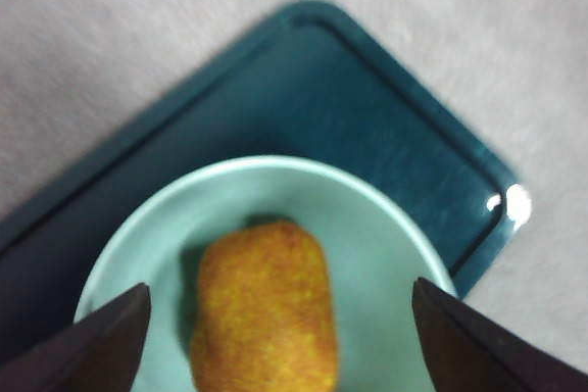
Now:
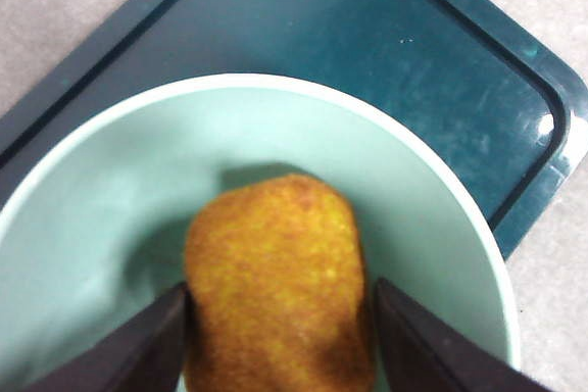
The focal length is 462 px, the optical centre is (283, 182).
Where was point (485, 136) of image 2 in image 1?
[444, 210]
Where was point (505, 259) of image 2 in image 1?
hidden
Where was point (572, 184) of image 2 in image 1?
[507, 253]
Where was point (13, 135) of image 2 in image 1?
[81, 179]
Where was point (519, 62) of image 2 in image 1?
[470, 159]
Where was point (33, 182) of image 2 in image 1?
[133, 219]
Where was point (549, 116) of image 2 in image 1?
[491, 201]
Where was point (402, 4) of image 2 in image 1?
[387, 106]
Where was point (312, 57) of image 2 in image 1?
[318, 139]
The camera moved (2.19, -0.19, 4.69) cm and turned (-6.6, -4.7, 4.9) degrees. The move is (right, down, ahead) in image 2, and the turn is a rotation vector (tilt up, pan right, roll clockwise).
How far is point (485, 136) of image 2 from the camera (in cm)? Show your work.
Same point in image 1: (444, 210)
Lens distortion: small
Corrected for the turn = (444, 210) rotated by (6.6, 4.7, -4.9) degrees = (488, 141)
Shift in y = 141 - 136 = 5 px, too small to triangulate
Depth ≈ 17.4 cm
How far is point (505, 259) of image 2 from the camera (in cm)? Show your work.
Same point in image 1: hidden, so can't triangulate
Depth ≈ 16.5 cm
